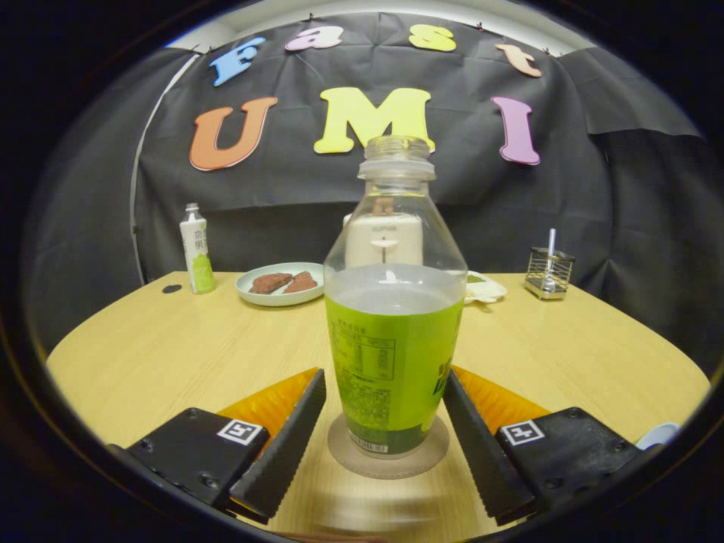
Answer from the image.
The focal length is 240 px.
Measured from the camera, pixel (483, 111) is 50 centimetres away.
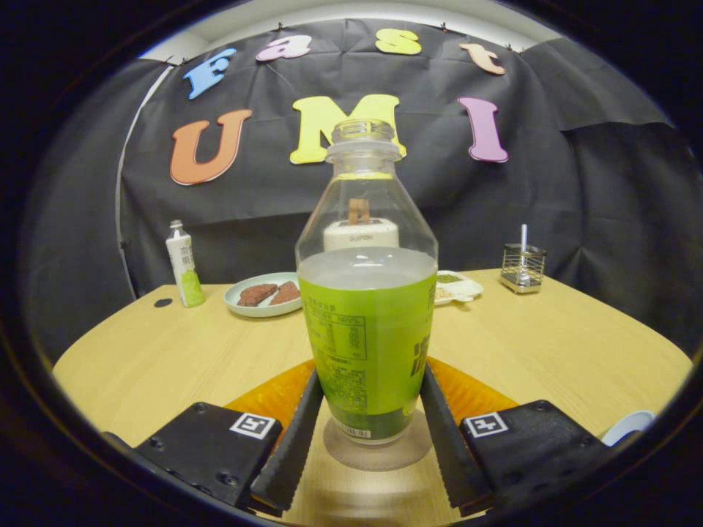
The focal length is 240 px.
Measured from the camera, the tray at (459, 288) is 41 centimetres away.
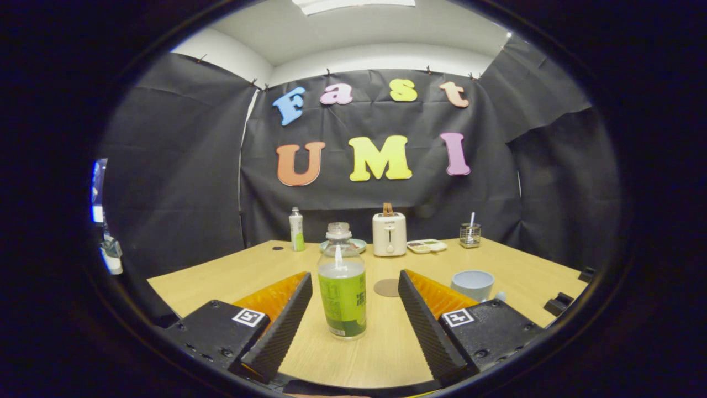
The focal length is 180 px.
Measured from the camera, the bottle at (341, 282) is 17 centimetres away.
